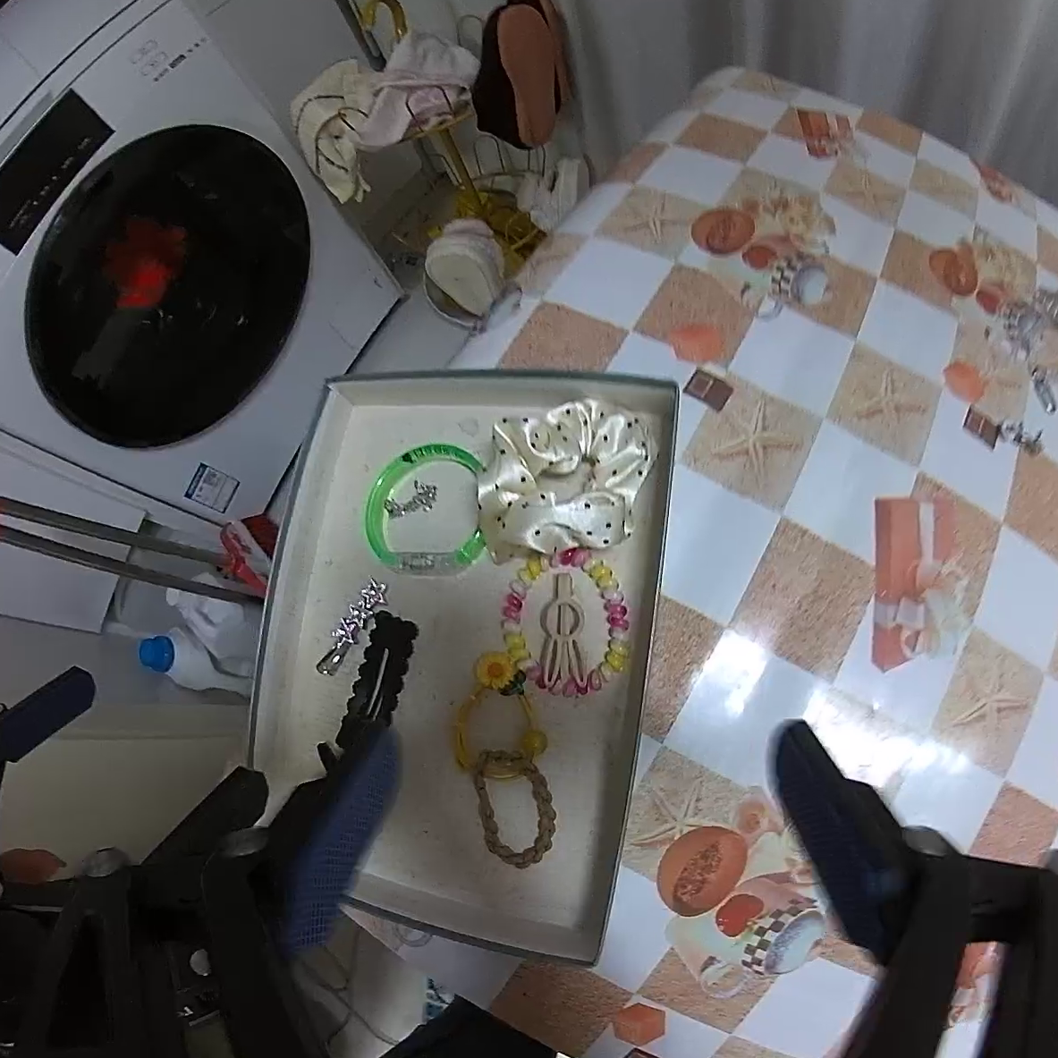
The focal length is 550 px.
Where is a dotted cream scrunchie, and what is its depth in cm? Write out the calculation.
Position in the image: (589, 439)
Edge pixels: (478, 489), (651, 466)
Size in the image = sqrt((651 - 478)^2 + (489 - 466)^2) = 175 px
Physical size: about 8.5 cm
Depth = focal length * physical size / size in the image = 550 * 8.5 / 175 = 26.7 cm
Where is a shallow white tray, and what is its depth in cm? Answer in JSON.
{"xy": [430, 875], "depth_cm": 26.5}
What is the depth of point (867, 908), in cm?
6.6
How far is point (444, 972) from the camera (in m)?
0.26
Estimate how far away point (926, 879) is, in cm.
6.2
